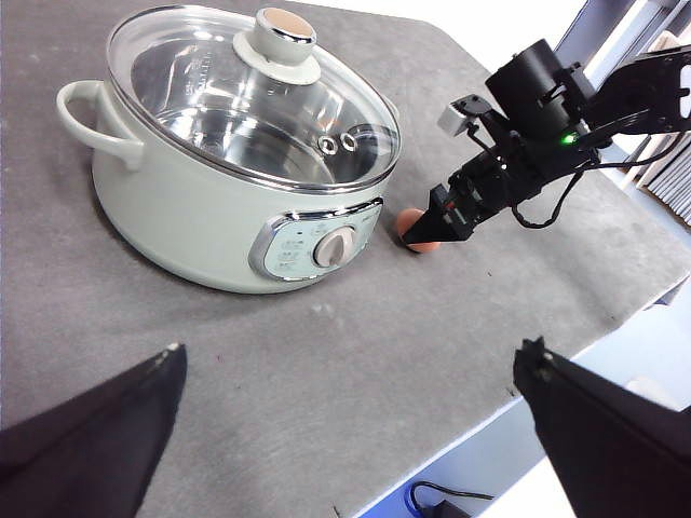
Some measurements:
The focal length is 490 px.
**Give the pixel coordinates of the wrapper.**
I can't answer that: there isn't a wrapper in the photo.

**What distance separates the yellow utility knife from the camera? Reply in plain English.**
I can't spot any yellow utility knife.

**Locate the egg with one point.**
[410, 220]

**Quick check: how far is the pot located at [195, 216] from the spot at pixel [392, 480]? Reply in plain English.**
~24.3 centimeters

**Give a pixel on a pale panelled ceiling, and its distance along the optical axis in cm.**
This photo doesn't show any pale panelled ceiling.

